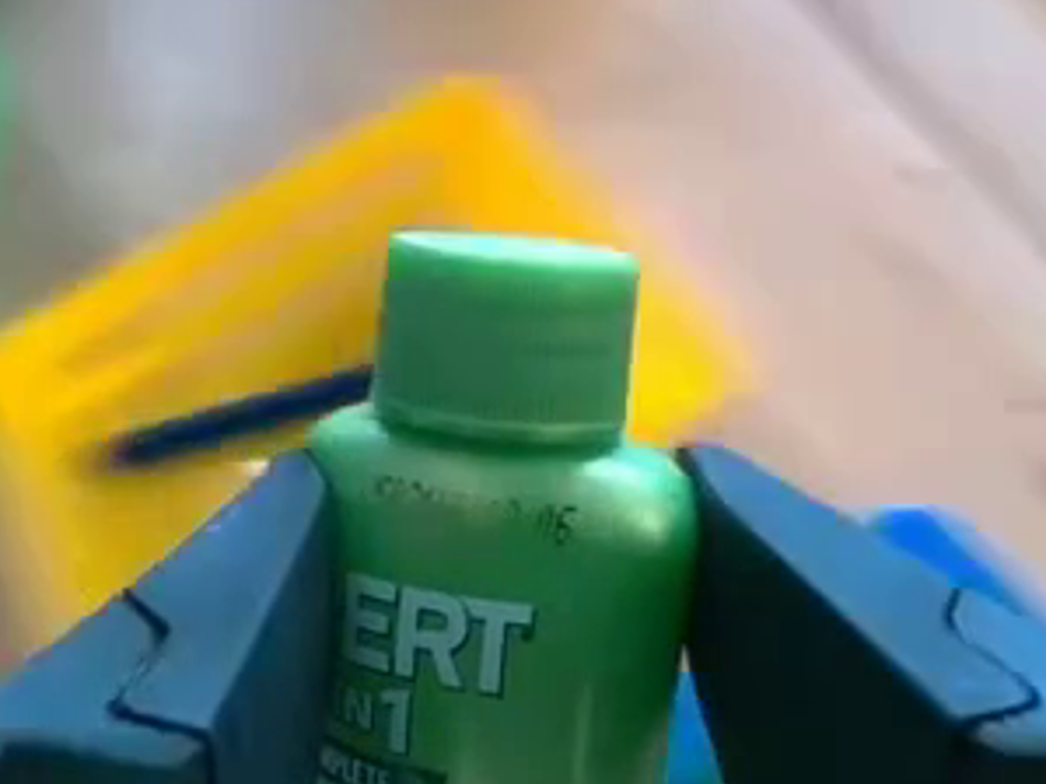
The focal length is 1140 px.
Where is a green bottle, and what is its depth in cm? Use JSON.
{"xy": [474, 537], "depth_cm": 8.8}
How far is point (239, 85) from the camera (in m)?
0.37
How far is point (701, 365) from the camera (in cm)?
24.3
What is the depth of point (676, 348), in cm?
25.3
